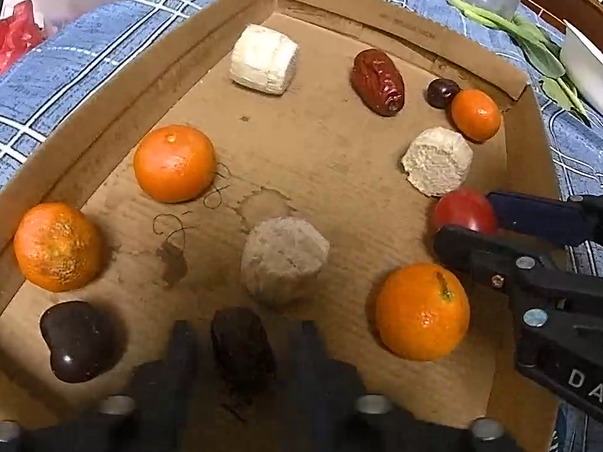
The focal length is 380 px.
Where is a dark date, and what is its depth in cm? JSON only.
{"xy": [242, 351], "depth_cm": 10.8}
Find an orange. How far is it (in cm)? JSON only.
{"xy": [422, 311], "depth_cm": 11.2}
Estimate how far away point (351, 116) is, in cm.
19.7
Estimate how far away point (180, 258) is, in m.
0.14
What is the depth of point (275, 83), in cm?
18.3
